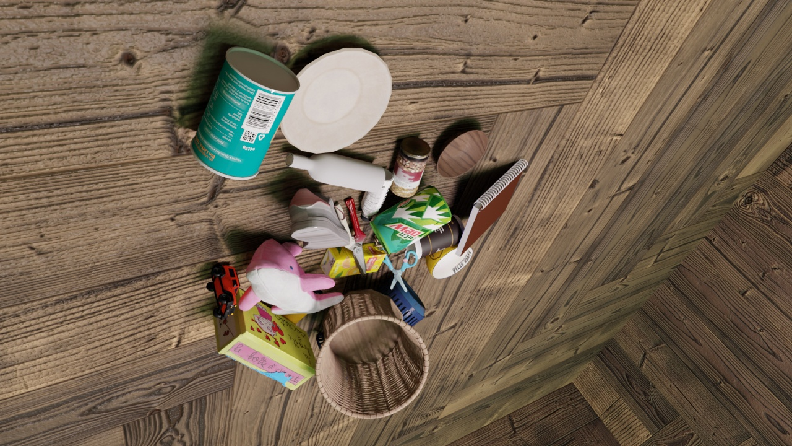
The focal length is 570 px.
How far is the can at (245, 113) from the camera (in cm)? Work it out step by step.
Endpoints: (268, 55), (221, 176)
Physical size: about 17.4 cm
Size in the image = sqrt((268 - 221)^2 + (176 - 55)^2) = 130 px
Distance from the camera = focal length * physical size / size in the image = 570 * 17.4 / 130 = 76.3 cm
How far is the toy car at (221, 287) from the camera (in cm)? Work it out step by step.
Endpoints: (217, 262), (230, 314)
Physical size: about 9.5 cm
Size in the image = sqrt((230 - 217)^2 + (314 - 262)^2) = 54 px
Distance from the camera = focal length * physical size / size in the image = 570 * 9.5 / 54 = 100.3 cm
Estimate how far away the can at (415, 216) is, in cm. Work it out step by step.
Endpoints: (377, 240), (445, 200)
Physical size: about 15.5 cm
Size in the image = sqrt((445 - 377)^2 + (240 - 200)^2) = 79 px
Distance from the camera = focal length * physical size / size in the image = 570 * 15.5 / 79 = 111.8 cm
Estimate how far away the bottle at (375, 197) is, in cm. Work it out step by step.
Endpoints: (386, 169), (364, 218)
Physical size: about 10.4 cm
Size in the image = sqrt((386 - 364)^2 + (218 - 169)^2) = 54 px
Distance from the camera = focal length * physical size / size in the image = 570 * 10.4 / 54 = 109.8 cm
